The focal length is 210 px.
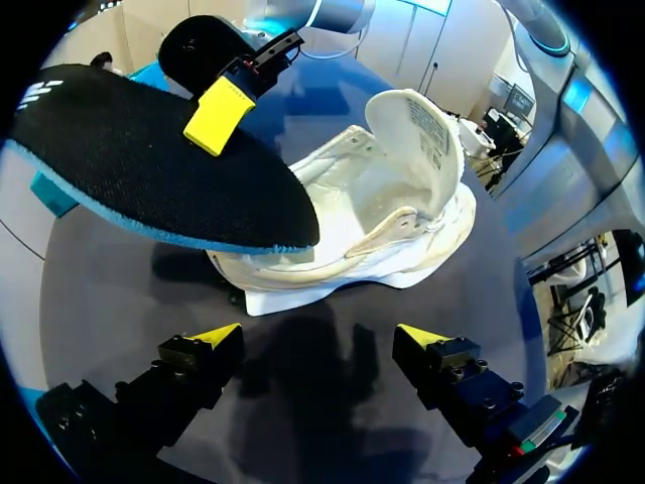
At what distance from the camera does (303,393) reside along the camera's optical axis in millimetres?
159

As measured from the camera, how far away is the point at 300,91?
384 mm

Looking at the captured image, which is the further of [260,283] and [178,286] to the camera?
[178,286]

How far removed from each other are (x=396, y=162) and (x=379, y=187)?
0.096 ft

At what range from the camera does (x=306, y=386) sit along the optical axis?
0.162 metres

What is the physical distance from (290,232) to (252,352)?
0.133m

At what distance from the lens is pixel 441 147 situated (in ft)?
0.302

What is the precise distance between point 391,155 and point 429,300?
0.515 feet

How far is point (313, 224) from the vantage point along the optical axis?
0.125 metres

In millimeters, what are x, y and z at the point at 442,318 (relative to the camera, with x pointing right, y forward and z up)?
(136, 199, -79)

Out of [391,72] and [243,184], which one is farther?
[391,72]

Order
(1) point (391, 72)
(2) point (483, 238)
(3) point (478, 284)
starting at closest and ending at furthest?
1. (3) point (478, 284)
2. (2) point (483, 238)
3. (1) point (391, 72)

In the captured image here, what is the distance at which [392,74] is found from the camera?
152.5 cm

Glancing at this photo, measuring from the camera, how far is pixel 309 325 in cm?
18.8

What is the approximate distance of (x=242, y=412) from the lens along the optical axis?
14.3 centimetres

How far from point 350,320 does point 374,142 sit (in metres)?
0.156

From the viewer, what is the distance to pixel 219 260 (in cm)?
12.2

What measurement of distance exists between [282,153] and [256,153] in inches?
7.79

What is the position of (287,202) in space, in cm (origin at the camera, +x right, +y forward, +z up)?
(-1.7, 11.0, 2.4)

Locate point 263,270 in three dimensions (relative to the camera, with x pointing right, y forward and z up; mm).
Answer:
(-32, 117, -13)

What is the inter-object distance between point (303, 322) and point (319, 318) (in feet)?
0.051

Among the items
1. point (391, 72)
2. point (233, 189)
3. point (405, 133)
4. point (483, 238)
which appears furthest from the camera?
point (391, 72)

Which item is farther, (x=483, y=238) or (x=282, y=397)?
(x=483, y=238)
